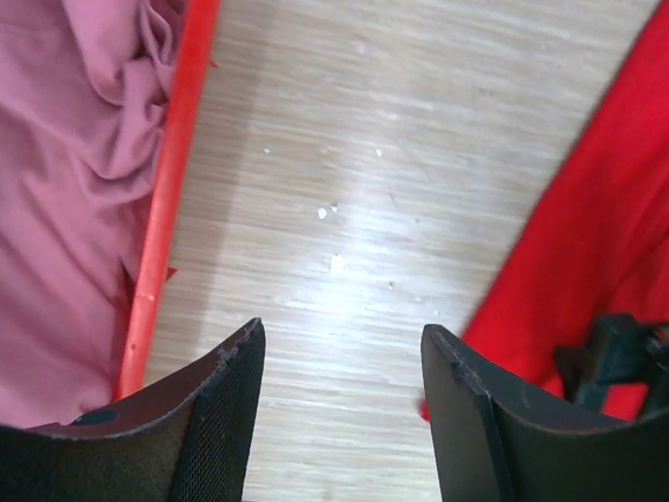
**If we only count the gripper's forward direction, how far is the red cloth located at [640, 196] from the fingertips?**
19.8 cm

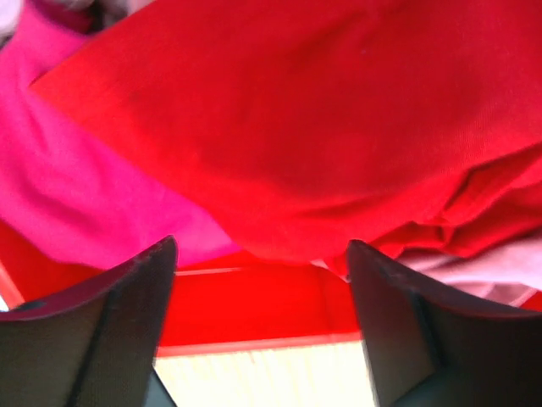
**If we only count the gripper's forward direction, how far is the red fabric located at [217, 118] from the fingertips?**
4.3 cm

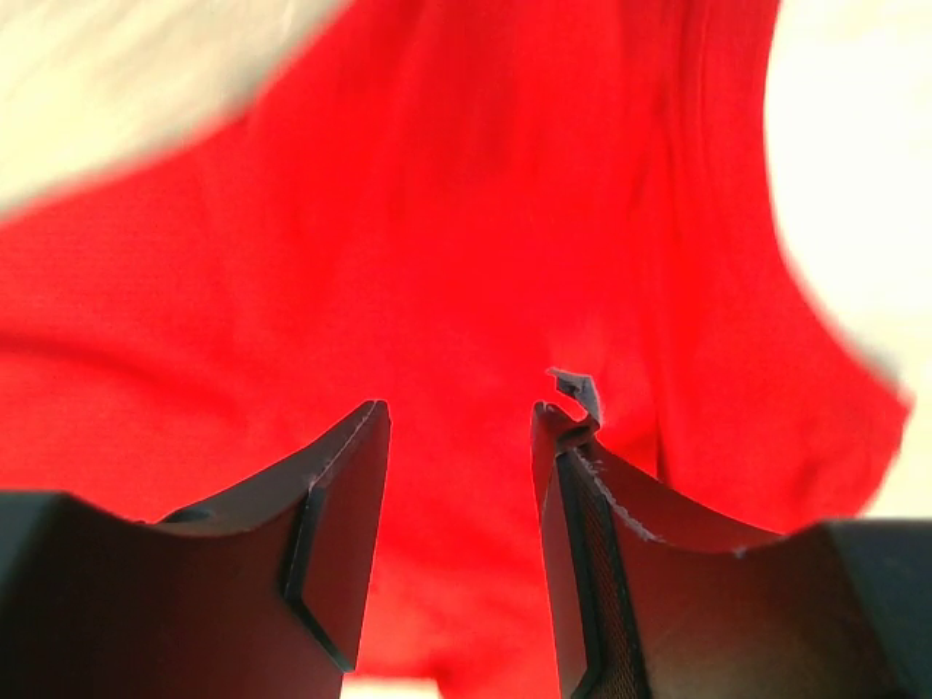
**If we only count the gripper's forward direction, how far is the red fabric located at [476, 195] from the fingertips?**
8.4 cm

